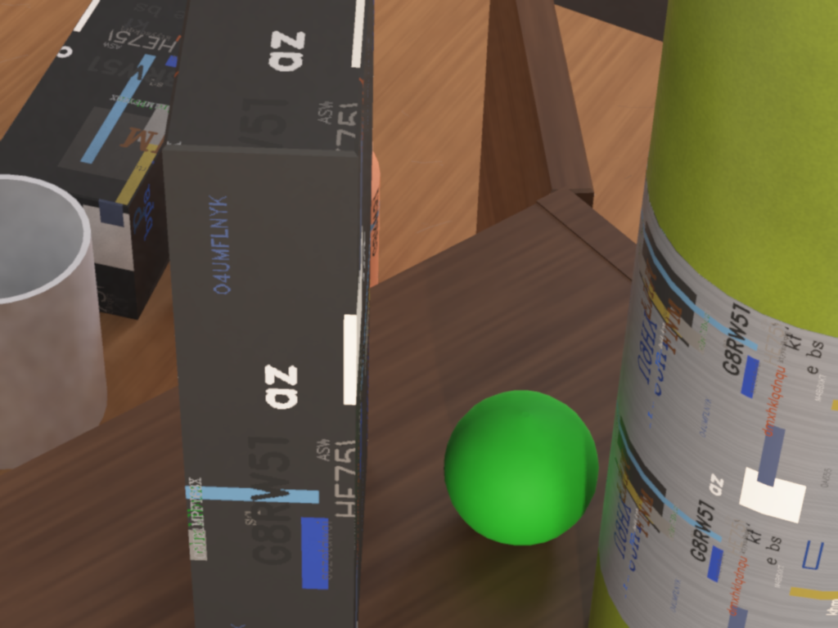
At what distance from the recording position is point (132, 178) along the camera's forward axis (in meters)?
1.023

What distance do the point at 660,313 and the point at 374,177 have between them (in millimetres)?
564

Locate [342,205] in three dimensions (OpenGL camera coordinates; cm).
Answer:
(-1.4, 2.1, -42.3)

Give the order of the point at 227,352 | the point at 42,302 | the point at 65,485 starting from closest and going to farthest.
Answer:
1. the point at 227,352
2. the point at 65,485
3. the point at 42,302

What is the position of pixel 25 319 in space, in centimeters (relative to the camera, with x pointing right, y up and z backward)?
(-16.4, -0.2, -93.1)

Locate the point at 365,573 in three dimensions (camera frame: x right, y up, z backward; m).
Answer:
(-0.014, -0.067, -0.574)

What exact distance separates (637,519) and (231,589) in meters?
0.093

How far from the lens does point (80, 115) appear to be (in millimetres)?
1054

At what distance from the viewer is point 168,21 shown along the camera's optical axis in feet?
3.638

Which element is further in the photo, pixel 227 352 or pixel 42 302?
pixel 42 302

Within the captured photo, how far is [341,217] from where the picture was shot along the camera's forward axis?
1.395 ft

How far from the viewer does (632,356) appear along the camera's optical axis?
0.473 metres

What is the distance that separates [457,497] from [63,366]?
42.9cm

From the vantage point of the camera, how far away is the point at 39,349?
946mm

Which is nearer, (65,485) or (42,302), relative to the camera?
(65,485)

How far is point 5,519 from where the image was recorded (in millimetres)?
583

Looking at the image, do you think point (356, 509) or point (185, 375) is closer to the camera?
point (185, 375)

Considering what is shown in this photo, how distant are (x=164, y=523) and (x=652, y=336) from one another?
7.02 inches

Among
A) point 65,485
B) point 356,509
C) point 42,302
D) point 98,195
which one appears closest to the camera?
point 356,509

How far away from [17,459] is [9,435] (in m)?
0.016

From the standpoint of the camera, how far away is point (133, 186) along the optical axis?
101.9cm

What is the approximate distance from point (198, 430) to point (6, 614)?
12.1cm

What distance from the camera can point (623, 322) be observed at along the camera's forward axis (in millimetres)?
643
